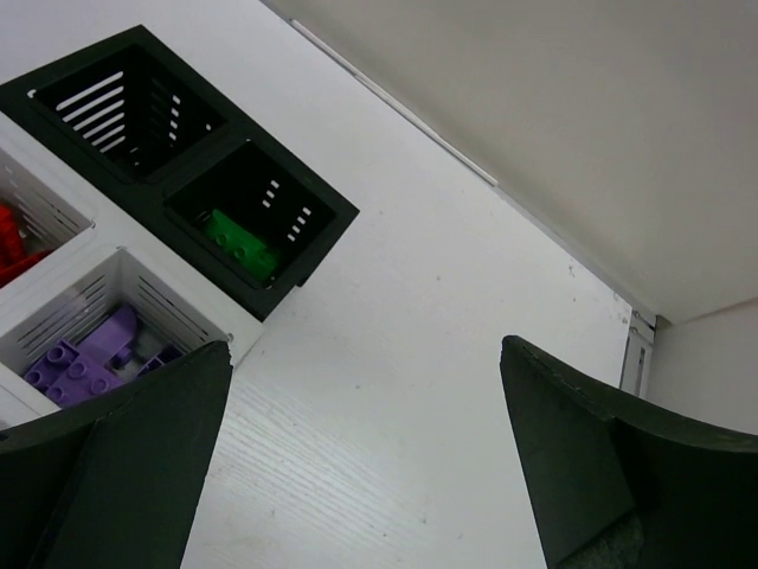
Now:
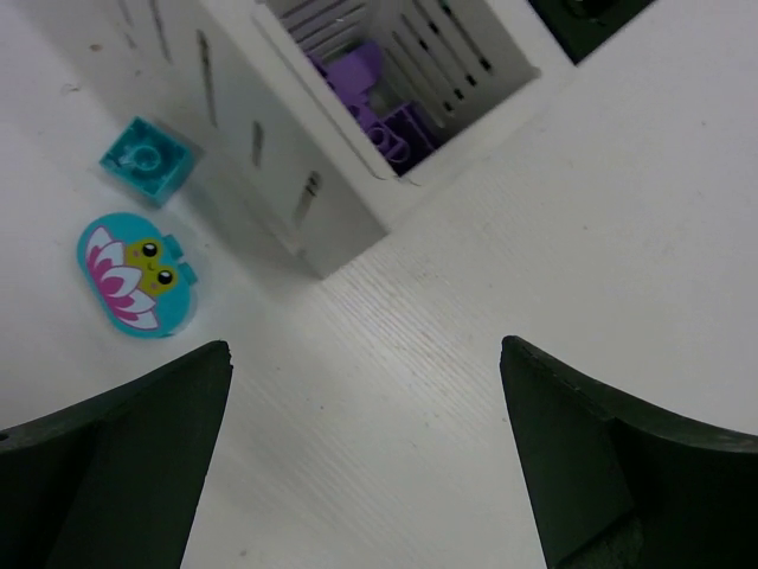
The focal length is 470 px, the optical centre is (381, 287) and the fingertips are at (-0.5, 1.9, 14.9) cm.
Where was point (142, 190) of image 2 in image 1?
out of view
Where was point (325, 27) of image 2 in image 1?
[69, 321]
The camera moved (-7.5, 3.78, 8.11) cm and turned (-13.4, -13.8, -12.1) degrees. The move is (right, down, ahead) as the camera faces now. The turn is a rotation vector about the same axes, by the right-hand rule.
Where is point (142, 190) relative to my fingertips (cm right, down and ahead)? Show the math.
In image 1: out of view, so can't triangulate
Estimated depth: about 23.3 cm
Right of the camera: about -12.0 cm
Down from the camera: about -4.9 cm
From the fingertips = (right, down, depth) - fingertips = (-12.0, -4.9, 23.3) - (-0.5, 1.9, 14.9) = (-11.5, -6.8, 8.4) cm
Would closing now pinch that exact spot? no
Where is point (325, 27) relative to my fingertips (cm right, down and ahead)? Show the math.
In image 1: (69, 321)
Lens distortion: small
Without the rotation = (69, 321) rotated by (13.4, 13.8, 12.1) degrees = (217, 164)
Parallax in y = 164 - 27 = 137 px
Pixels from centre = 164 - 287 = -123 px
Depth = (focal length * move down - pixels from centre * move ahead) / parallax = (470 * 3.78 - (-123) * 8.11) / 137 = (1776.6 - (-997.53)) / 137 = 2774.13 / 137 = 20.2 cm
Right of the camera: about -2.5 cm
Down from the camera: about -11.3 cm
From the fingertips = (right, down, depth) - fingertips = (-2.5, -11.3, 20.2) - (-0.5, 1.9, 14.9) = (-2.0, -13.2, 5.3) cm
Would closing now pinch that exact spot? no
